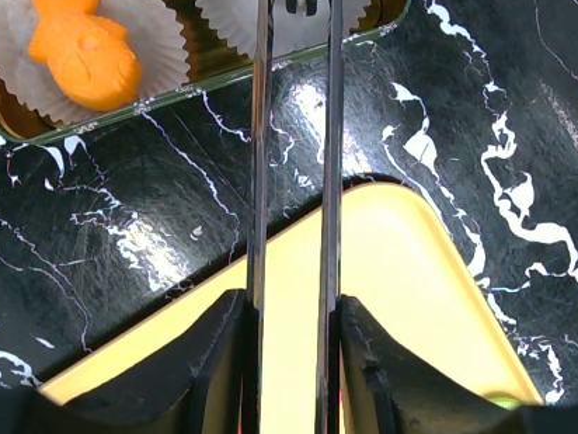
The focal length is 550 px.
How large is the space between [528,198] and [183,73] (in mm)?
188

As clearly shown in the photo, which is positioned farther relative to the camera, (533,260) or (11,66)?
(533,260)

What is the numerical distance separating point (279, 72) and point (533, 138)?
0.135m

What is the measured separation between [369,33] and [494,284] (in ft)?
0.528

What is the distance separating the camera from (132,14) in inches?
9.35

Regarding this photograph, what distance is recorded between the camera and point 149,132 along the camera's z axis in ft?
0.879

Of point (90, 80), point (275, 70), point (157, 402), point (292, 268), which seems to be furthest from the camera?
point (292, 268)

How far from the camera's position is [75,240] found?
10.95 inches

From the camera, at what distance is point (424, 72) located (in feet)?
0.885

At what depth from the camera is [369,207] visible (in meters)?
0.279

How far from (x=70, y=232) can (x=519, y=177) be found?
23.4cm

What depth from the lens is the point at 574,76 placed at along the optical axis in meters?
0.275

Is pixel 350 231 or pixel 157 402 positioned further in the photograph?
pixel 350 231

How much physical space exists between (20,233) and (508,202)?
253mm

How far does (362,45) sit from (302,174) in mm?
69

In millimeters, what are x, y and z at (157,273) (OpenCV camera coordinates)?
(-68, 29, 285)

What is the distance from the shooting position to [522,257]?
0.297 m

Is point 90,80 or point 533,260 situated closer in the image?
point 90,80

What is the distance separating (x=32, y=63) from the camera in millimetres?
233

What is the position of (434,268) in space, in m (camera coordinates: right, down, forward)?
(0.078, 0.028, 0.292)

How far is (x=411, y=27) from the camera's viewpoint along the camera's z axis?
264 mm

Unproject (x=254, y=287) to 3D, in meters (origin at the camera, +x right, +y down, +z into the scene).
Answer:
(-0.009, 0.018, 0.141)

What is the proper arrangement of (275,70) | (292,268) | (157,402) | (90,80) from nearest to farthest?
(157,402) < (90,80) < (275,70) < (292,268)
